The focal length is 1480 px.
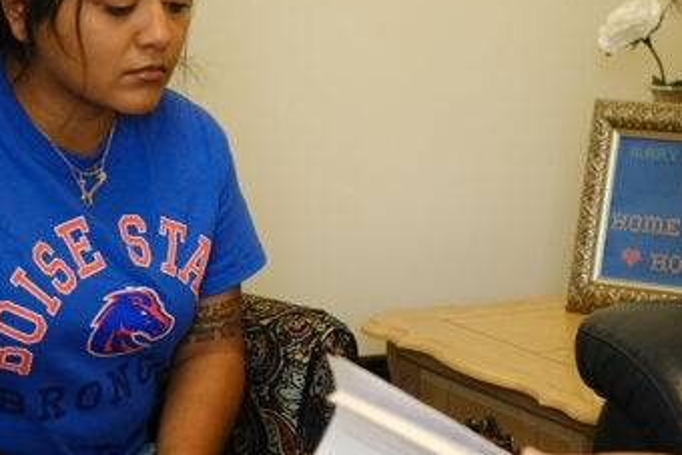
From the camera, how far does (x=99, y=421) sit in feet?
5.32

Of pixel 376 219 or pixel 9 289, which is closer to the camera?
pixel 9 289

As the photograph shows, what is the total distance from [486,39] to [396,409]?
1.78 metres

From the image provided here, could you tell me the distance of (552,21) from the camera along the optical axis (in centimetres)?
279

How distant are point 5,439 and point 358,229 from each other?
1.17m

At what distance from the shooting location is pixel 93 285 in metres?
1.55

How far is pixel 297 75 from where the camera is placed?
253 cm

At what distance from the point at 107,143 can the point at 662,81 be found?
1294 mm

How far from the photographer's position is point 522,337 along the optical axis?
8.08 ft

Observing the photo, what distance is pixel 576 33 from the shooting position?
2817 millimetres

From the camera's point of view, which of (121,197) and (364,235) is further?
(364,235)

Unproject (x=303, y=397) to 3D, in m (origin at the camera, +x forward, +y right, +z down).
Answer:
(1.73, -0.04, 0.20)

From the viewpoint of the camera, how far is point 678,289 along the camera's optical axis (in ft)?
8.30

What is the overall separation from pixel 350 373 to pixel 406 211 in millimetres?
1686

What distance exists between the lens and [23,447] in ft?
5.21

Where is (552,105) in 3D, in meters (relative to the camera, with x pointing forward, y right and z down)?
(2.82, 0.41, -0.24)

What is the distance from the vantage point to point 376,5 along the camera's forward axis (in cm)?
259

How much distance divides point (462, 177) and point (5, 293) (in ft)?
4.55

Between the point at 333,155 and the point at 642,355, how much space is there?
979 millimetres

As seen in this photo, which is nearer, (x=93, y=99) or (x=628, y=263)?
(x=93, y=99)

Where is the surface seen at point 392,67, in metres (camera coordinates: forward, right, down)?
(2.63, 0.09, -0.29)
